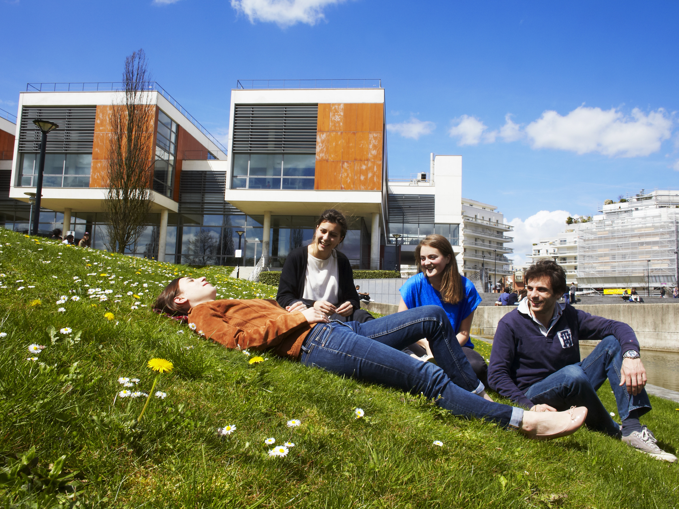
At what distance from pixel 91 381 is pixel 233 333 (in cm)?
116

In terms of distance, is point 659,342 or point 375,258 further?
point 375,258

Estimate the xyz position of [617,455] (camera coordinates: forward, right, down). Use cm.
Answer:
(261, 172, 125)

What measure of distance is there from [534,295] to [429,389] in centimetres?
138

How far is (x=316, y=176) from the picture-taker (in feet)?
92.1

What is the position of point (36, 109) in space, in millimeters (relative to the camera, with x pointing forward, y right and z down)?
(31043, -22378, -10687)

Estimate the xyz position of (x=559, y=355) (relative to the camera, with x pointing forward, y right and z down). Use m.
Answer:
(3.41, 1.78, 0.82)

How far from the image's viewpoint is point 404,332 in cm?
300

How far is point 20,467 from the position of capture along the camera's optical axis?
1266 mm

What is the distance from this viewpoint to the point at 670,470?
8.79 ft

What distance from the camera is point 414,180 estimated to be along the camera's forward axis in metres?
42.3

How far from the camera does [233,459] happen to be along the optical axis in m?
1.62

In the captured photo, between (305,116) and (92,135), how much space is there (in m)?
15.4

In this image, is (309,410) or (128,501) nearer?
(128,501)

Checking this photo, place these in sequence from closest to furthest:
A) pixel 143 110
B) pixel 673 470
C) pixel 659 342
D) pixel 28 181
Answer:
pixel 673 470, pixel 659 342, pixel 143 110, pixel 28 181

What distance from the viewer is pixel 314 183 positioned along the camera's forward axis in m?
28.2

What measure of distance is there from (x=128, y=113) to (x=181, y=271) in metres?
19.7

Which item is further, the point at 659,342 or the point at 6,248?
the point at 659,342

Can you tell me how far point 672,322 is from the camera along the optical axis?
531 inches

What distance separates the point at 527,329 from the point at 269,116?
2823 cm

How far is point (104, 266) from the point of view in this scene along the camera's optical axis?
6.59 metres

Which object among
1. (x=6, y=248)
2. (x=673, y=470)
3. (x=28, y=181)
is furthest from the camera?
(x=28, y=181)

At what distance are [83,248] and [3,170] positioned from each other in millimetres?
37009
